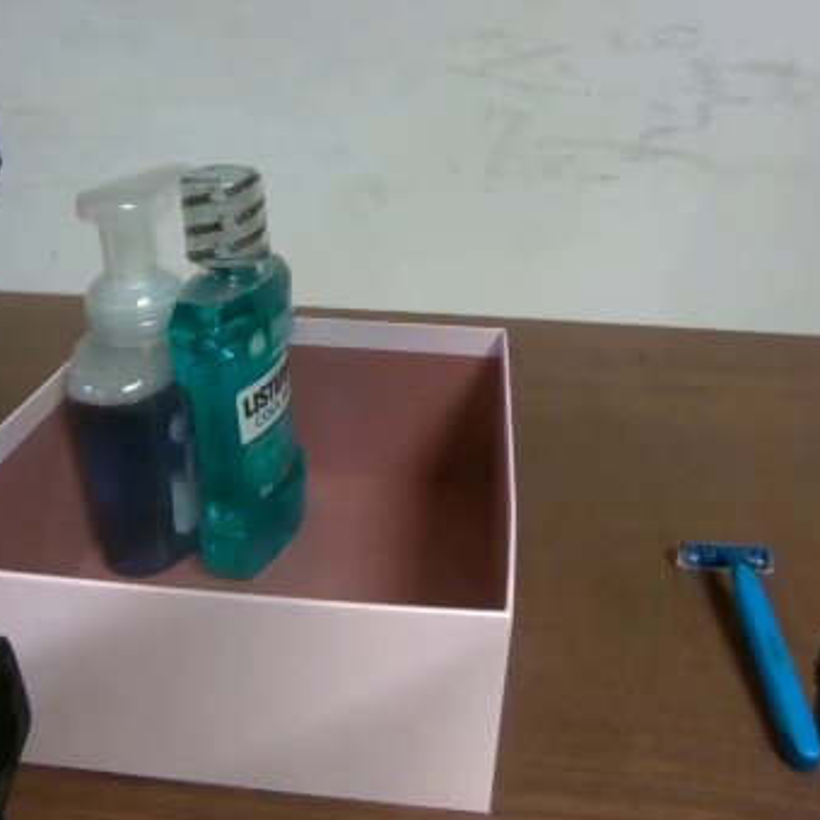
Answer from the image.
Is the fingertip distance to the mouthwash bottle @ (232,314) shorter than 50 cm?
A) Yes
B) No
A)
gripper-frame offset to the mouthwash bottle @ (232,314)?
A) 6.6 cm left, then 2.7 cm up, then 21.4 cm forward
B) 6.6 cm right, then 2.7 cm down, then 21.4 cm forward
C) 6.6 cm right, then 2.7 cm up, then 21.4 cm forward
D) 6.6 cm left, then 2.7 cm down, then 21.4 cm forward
D)
